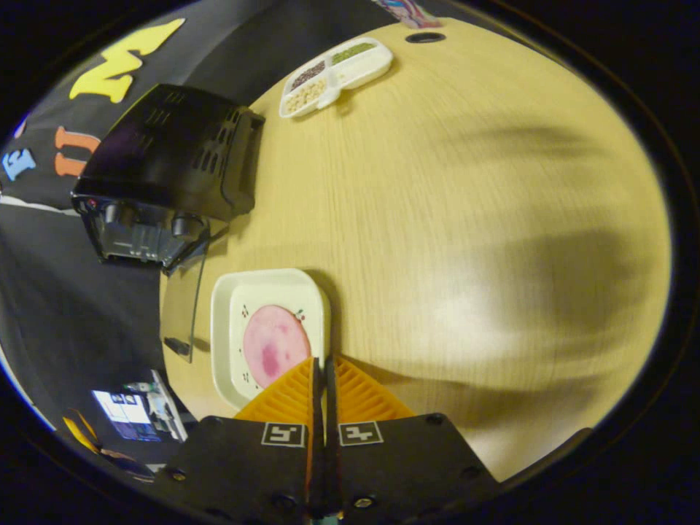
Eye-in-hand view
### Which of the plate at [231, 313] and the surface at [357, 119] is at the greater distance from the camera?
plate at [231, 313]

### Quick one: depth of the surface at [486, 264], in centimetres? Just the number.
10.5

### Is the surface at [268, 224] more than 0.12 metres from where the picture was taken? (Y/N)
Y.

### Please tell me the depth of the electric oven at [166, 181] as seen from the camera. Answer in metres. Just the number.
0.165

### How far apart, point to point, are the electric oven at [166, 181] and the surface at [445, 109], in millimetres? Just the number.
251

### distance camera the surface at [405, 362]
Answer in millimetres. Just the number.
122

